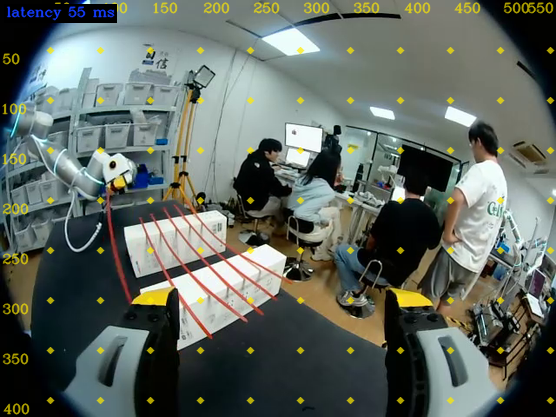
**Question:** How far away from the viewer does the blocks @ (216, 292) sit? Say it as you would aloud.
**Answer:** Twenty-four centimetres

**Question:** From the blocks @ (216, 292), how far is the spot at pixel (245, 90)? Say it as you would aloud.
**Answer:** Three hundred fourteen centimetres

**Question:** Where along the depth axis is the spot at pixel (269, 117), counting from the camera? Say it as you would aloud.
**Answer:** Three hundred eleven centimetres

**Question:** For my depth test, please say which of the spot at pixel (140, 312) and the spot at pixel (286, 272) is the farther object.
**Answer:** The spot at pixel (286, 272)

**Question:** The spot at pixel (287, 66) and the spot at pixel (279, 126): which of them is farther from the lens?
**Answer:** The spot at pixel (279, 126)

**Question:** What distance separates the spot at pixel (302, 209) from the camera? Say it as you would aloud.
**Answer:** One hundred twenty-six centimetres

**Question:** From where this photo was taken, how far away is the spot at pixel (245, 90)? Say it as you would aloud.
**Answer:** Two hundred forty-nine centimetres

